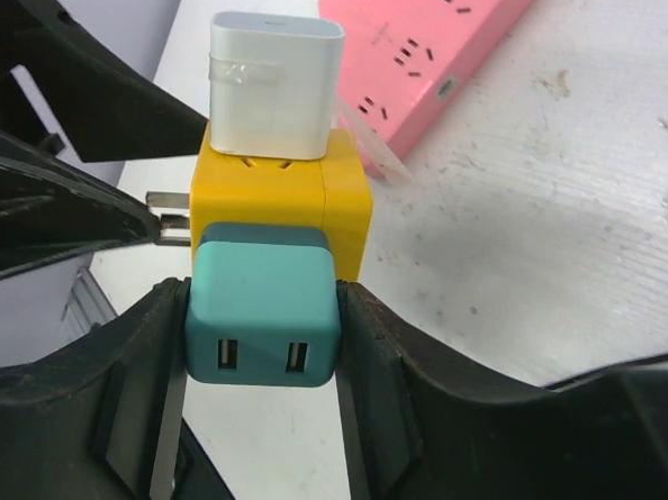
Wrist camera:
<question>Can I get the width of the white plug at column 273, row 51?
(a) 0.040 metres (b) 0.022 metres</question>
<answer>a</answer>
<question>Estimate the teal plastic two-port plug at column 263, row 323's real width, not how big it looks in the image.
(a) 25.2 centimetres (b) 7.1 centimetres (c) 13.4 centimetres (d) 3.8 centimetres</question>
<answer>d</answer>
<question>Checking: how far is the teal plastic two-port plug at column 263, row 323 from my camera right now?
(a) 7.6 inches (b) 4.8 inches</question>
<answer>b</answer>
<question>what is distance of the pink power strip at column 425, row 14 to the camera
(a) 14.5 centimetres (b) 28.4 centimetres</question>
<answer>b</answer>
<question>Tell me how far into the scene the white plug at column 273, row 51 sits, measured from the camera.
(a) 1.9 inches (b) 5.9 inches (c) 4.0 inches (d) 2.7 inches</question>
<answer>b</answer>
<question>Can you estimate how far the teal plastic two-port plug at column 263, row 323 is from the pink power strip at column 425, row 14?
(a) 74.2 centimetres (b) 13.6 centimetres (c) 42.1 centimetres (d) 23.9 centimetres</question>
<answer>d</answer>
